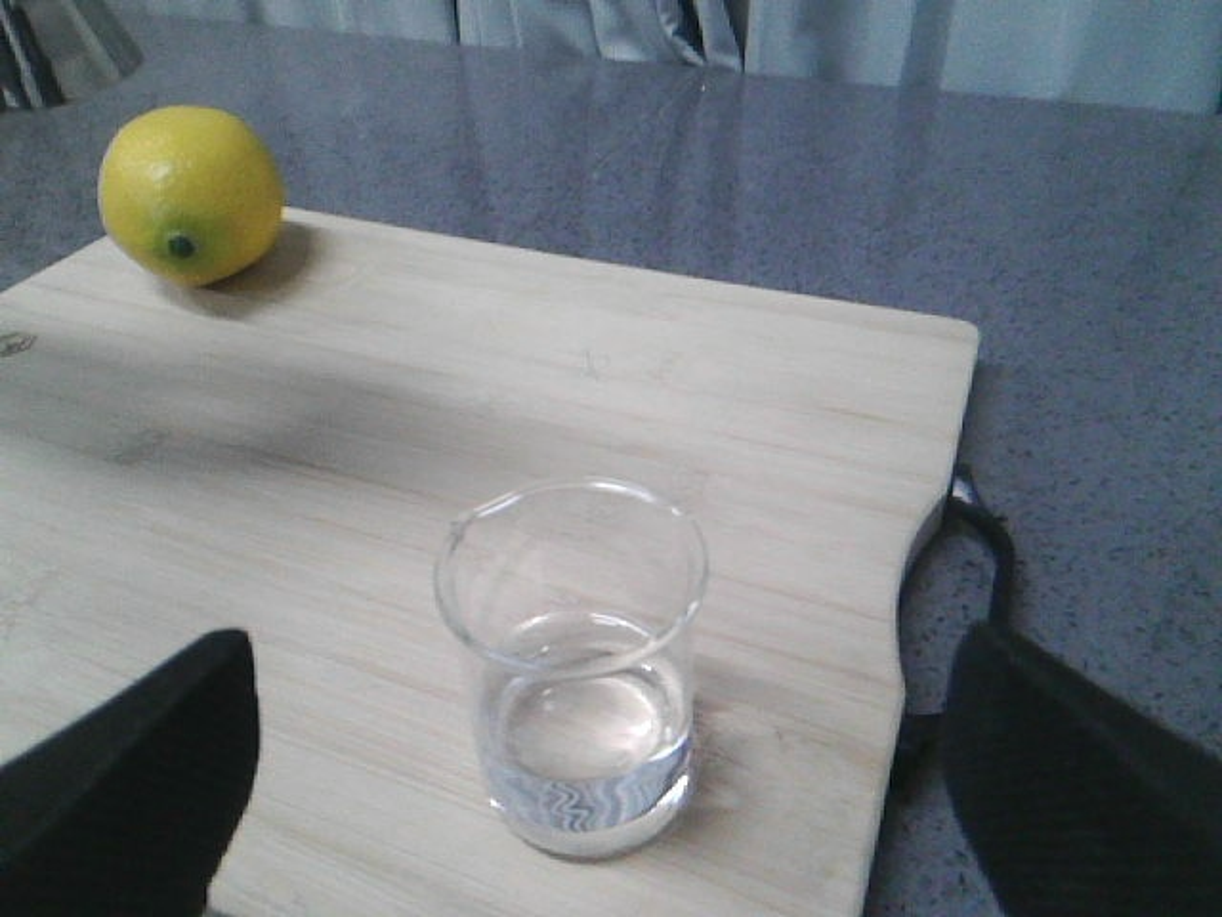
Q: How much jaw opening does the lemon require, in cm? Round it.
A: 7 centimetres
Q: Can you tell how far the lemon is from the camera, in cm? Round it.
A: 35 centimetres
